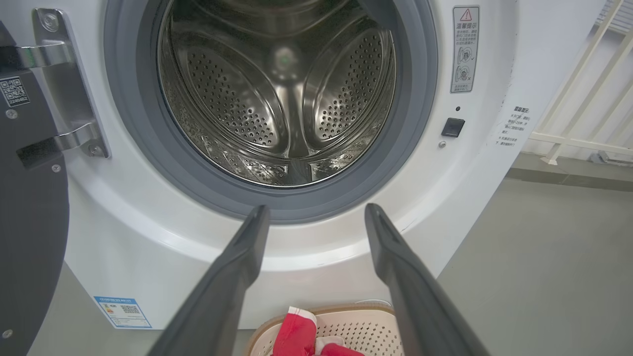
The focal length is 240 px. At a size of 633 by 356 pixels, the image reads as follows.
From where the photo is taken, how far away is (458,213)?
1.178ft

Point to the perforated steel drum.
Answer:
(277, 99)

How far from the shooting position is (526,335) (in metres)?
0.609

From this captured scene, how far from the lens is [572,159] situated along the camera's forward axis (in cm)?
148.3

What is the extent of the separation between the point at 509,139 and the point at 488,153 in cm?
2.8

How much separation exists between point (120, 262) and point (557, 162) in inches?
83.42

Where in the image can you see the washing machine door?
[29,223]

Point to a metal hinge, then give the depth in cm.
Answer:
(65, 94), 22.6 cm

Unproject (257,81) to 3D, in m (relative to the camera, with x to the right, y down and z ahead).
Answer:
(-0.153, -0.276, 0.598)

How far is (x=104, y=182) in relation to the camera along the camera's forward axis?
0.968 ft

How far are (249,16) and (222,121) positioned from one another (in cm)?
25.8

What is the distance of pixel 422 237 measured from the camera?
1.251 ft

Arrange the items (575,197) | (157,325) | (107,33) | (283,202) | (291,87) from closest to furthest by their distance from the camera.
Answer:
(107,33) → (283,202) → (157,325) → (291,87) → (575,197)

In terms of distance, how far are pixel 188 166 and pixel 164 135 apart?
0.047 meters

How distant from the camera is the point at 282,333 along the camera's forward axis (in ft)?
1.309

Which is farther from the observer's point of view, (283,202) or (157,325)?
(157,325)

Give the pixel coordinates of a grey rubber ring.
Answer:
(421, 123)

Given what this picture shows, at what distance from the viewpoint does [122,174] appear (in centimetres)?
29.3

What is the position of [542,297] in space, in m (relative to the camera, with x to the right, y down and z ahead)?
(0.695, 0.331, 0.718)

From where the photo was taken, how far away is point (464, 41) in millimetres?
246

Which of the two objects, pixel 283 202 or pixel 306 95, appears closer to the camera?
pixel 283 202
